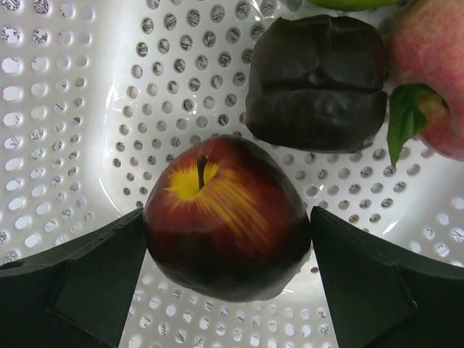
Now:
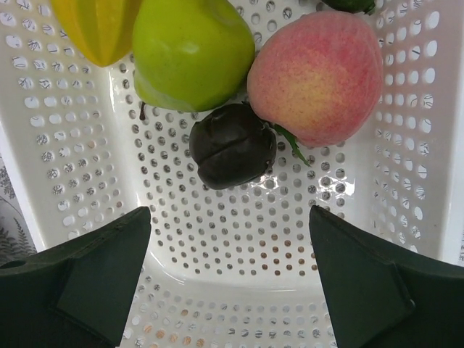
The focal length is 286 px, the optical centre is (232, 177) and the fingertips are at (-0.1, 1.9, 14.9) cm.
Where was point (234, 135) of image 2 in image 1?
[358, 76]
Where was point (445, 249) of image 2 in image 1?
out of view
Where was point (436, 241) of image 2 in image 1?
out of view
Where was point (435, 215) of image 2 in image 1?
out of view
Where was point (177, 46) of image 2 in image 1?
out of view
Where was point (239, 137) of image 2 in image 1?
[365, 84]
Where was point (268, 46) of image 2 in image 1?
out of view
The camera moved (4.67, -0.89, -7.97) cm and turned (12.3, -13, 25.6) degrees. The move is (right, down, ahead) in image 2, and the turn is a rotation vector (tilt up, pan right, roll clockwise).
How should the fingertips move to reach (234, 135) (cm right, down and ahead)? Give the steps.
Match in image 1: (358, 76)
Lens distortion: small
With the camera's turn undone = (358, 76) rotated by (-12.3, 13, -25.6) degrees = (382, 72)
Parallax in x = 382 − 234 = 148 px
Pixels from centre = 382 − 232 = 150 px
Depth = (focal length × move right − pixels from centre × move ahead) ÷ parallax = (286 × 4.67 − 150 × (-7.97)) ÷ 148 = (1335.62 − (-1195.5)) ÷ 148 = 2531.12 ÷ 148 = 17.1 cm
Right of the camera = (x − centre x) × depth ÷ focal length = (234 − 232) × 17.1 ÷ 286 = 0.1 cm
Down from the camera = (y − centre y) × depth ÷ focal length = (135 − 177) × 17.1 ÷ 286 = -2.5 cm
Offset = (right, down, depth) − fingertips = (0.1, -2.5, 17.1) − (-0.1, 1.9, 14.9) = (0.2, -4.4, 2.2) cm
Would closing now pinch that exact spot? no
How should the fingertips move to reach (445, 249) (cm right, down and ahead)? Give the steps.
Match in image 1: out of view, so can't triangulate
Depth ≈ 13.3 cm
Right of the camera ≈ 10.1 cm
Down from the camera ≈ 3.4 cm
Offset = (right, down, depth) − fingertips = (10.1, 3.4, 13.3) − (-0.1, 1.9, 14.9) = (10.2, 1.5, -1.6) cm
Would closing now pinch that exact spot? no
